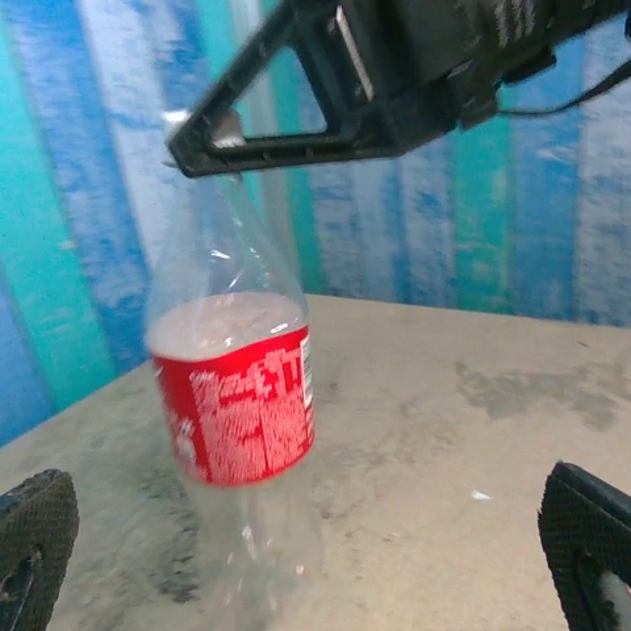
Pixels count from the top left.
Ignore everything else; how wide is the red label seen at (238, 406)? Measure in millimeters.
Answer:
Approximately 63 millimeters
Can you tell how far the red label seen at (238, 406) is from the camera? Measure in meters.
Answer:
Approximately 0.209 meters
